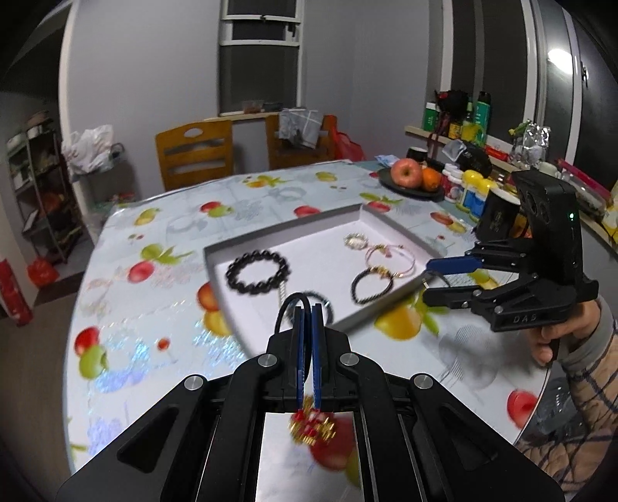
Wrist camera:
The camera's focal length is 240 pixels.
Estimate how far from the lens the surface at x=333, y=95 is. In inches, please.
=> About 52.0 inches from the camera.
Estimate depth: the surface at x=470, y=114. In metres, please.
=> Close to 0.771 metres.
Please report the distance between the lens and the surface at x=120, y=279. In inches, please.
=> Its depth is about 11.6 inches.
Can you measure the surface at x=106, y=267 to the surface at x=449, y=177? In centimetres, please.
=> Roughly 83.5 centimetres.
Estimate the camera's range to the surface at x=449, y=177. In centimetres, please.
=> Depth: 56.0 centimetres.
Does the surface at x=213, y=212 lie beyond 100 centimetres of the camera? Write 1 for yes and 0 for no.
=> 0
